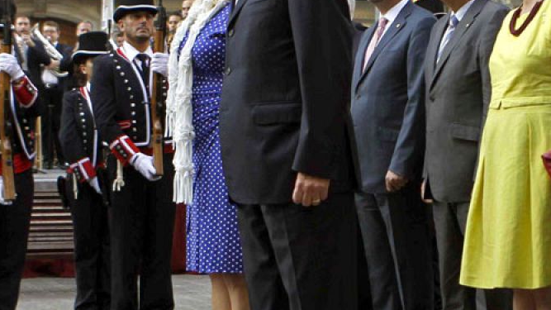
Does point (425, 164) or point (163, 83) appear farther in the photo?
point (163, 83)

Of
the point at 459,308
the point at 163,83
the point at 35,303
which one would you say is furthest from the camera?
the point at 35,303

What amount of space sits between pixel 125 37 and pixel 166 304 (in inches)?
75.0

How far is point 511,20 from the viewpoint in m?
6.66

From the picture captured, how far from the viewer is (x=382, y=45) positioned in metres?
8.11

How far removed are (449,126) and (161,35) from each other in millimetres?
5268

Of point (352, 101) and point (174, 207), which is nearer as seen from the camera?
point (352, 101)

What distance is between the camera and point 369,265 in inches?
324

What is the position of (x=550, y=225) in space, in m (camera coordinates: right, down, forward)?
(1.23, 0.31, 6.33)

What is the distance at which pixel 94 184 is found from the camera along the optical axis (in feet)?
34.9

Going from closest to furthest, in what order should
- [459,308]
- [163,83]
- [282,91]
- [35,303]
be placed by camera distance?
1. [282,91]
2. [459,308]
3. [163,83]
4. [35,303]

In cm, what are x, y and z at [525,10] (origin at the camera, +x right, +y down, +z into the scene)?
(117, -68, 661)

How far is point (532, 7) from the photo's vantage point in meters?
6.57

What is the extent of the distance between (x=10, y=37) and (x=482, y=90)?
3811mm

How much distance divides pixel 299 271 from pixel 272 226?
8.3 inches

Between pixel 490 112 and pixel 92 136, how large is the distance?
504cm

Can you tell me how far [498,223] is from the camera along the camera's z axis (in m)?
6.46

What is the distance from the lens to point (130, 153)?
9696 millimetres

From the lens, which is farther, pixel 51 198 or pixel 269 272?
pixel 51 198

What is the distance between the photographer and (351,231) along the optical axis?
5438mm

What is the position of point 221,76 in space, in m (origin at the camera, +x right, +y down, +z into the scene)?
(-0.25, -0.36, 6.59)

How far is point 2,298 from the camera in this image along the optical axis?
30.4 feet

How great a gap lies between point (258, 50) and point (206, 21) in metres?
1.23
